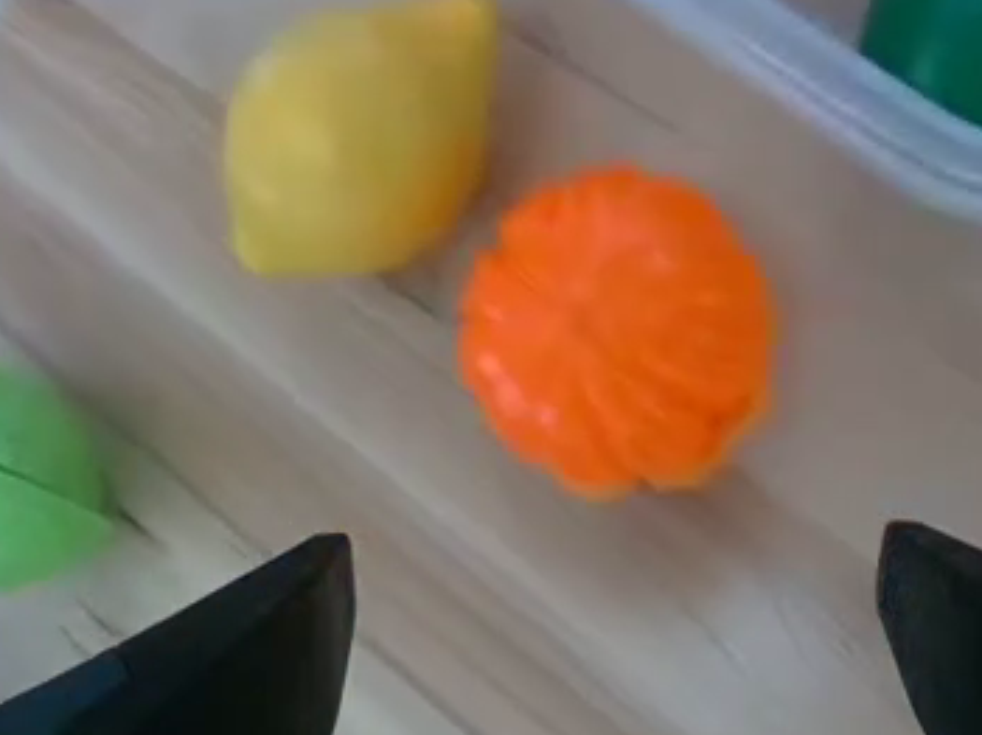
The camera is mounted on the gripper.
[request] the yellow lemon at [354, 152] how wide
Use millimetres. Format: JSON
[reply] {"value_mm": 45}
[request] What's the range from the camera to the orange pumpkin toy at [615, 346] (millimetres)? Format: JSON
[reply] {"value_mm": 134}
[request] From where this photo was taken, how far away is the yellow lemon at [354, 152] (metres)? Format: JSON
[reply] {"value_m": 0.147}
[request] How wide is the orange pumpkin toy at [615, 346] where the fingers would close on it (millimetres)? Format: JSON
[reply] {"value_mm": 47}
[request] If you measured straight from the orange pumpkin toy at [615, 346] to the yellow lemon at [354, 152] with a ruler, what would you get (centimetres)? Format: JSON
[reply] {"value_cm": 5.3}
